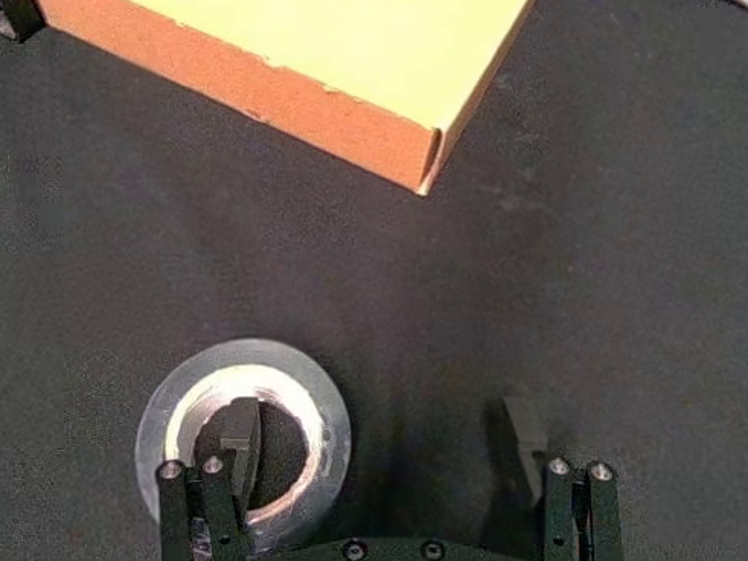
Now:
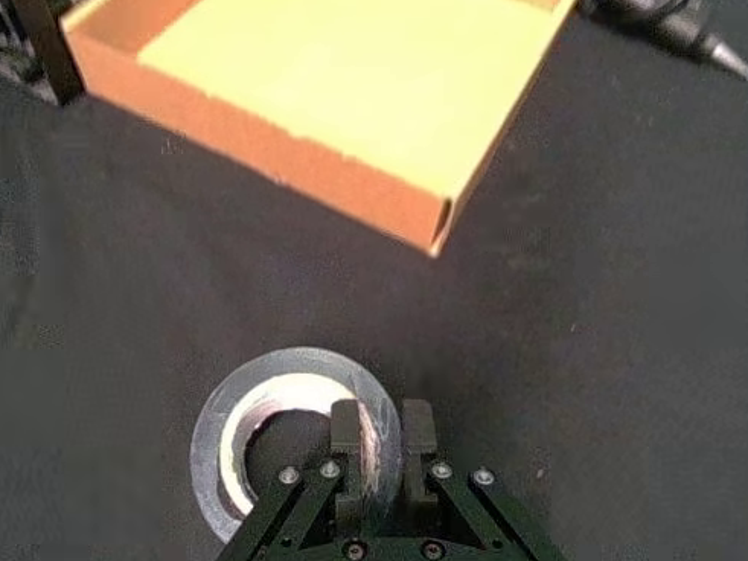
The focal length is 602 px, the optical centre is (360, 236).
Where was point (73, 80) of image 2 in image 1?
[32, 12]
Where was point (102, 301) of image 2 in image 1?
[68, 247]
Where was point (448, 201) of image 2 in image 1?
[438, 135]
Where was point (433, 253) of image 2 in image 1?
[421, 193]
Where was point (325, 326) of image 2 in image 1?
[307, 271]
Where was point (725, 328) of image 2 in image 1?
[728, 269]
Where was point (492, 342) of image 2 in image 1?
[484, 285]
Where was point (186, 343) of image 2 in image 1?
[158, 290]
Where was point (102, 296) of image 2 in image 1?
[68, 242]
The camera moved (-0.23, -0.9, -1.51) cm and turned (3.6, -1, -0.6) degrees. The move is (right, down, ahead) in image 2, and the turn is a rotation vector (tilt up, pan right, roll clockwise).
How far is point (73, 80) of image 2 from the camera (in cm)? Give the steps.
Same point in image 1: (32, 12)
Lens distortion: small
Without the rotation = (32, 12) rotated by (-3.6, 1, 0.6) degrees = (54, 53)
Disparity in y = 53 − 80 = -27 px
Pixels from centre = 53 − 236 = -183 px
Depth = (focal length × move down − pixels from centre × move ahead) / disparity = (602 × (-0.9) − (-183) × (-1.51)) / (-27) = (-541.8 − 276.33) / (-27) = -818.13 / (-27) = 30.3 cm
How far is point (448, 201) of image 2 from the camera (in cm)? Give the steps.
Same point in image 1: (438, 135)
Lens distortion: small
Without the rotation = (438, 135) rotated by (-3.6, 1, 0.6) degrees = (449, 174)
Disparity in y = 174 − 201 = -27 px
Pixels from centre = 174 − 236 = -62 px
Depth = (focal length × move down − pixels from centre × move ahead) / disparity = (602 × (-0.9) − (-62) × (-1.51)) / (-27) = (-541.8 − 93.62) / (-27) = -635.42 / (-27) = 23.5 cm
